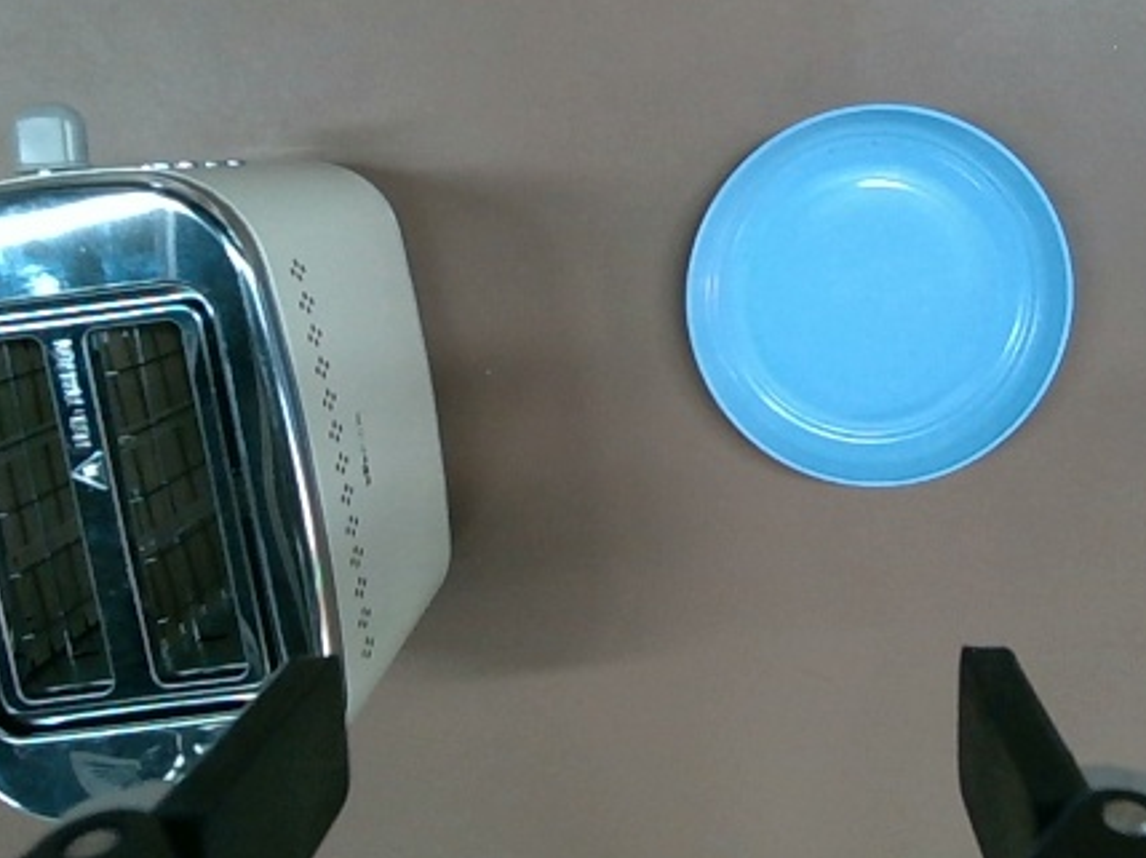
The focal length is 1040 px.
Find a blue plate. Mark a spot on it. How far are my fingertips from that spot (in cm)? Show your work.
Where the fingertips would meet: pixel (659, 669), depth ~ 16.4 cm
Blue plate: pixel (880, 281), depth ~ 54.6 cm
Forward = object depth - fingertip depth = 54.6 - 16.4 = 38.2 cm
Right of the fingertips ~ 9.2 cm
Down from the fingertips ~ -6.0 cm
Distance = sqrt(forward**2 + right**2 + down**2) = sqrt(38.2**2 + 9.2**2 + (-6.0)**2) = 39.7 cm
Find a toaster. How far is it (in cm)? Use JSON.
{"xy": [156, 402], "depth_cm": 39.7}
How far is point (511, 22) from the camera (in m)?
0.536
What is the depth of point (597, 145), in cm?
54.4
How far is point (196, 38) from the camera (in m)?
0.537
